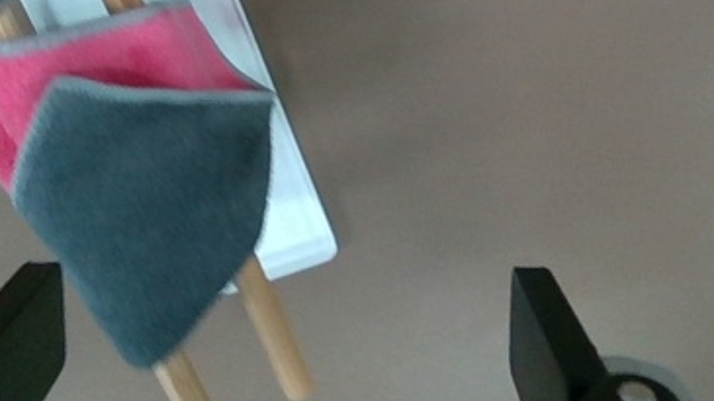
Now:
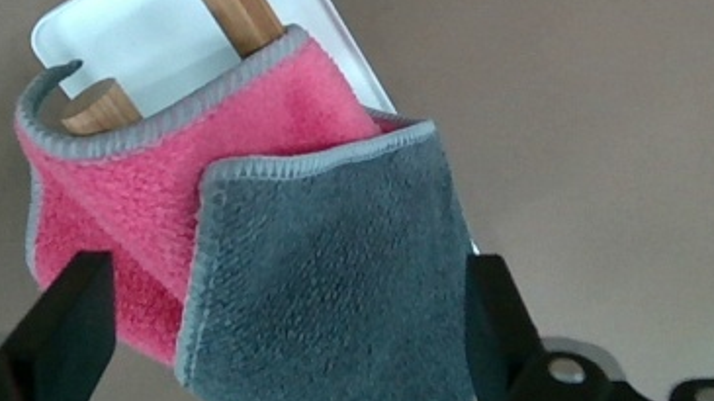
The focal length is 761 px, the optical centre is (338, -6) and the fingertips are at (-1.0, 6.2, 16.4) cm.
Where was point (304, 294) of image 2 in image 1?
[101, 176]
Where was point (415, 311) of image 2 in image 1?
[191, 215]
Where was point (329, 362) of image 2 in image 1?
[108, 223]
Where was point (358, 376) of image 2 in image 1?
[130, 240]
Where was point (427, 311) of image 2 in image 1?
[203, 219]
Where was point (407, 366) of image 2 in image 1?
[175, 248]
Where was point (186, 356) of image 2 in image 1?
[16, 192]
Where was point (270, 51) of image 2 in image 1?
[124, 16]
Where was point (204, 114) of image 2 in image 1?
[59, 44]
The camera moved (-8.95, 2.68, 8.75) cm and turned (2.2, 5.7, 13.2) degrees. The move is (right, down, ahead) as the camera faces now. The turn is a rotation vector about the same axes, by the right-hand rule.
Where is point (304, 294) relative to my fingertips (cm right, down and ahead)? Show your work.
Match in image 1: (101, 176)
Lens distortion: small
With the camera's turn undone = (101, 176) rotated by (-2.2, -5.7, -13.2) degrees = (67, 275)
Disparity in x = 67 - 304 = -237 px
Pixels from centre = 67 - 338 = -271 px
Depth = (focal length × move right - pixels from centre × move ahead) / disparity = (761 × (-8.95) - (-271) × 8.75) / (-237) = (-6810.95 - (-2371.25)) / (-237) = -4439.7 / (-237) = 18.7 cm
Right of the camera = (x - centre x) × depth / focal length = (304 - 338) × 18.7 / 761 = -0.8 cm
Down from the camera = (y - centre y) × depth / focal length = (294 - (-6)) × 18.7 / 761 = 7.4 cm
Offset = (right, down, depth) - fingertips = (-0.8, 7.4, 18.7) - (-1.0, 6.2, 16.4) = (0.2, 1.2, 2.3) cm
If I closed now, would that point be between the fingertips? no
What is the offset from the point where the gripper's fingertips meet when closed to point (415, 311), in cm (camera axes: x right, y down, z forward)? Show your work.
Match in image 1: (191, 215)
Lens distortion: small
With the camera's turn undone = (191, 215) rotated by (-2.2, -5.7, -13.2) degrees = (169, 290)
Disparity in x = 169 - 415 = -246 px
Pixels from centre = 169 - 338 = -169 px
Depth = (focal length × move right - pixels from centre × move ahead) / disparity = (761 × (-8.95) - (-169) × 8.75) / (-246) = (-6810.95 - (-1478.75)) / (-246) = -5332.2 / (-246) = 21.7 cm
Right of the camera = (x - centre x) × depth / focal length = (415 - 338) × 21.7 / 761 = 2.2 cm
Down from the camera = (y - centre y) × depth / focal length = (311 - (-6)) × 21.7 / 761 = 9.0 cm
Offset = (right, down, depth) - fingertips = (2.2, 9.0, 21.7) - (-1.0, 6.2, 16.4) = (3.2, 2.8, 5.3) cm
If I closed now, would that point be between the fingertips? no
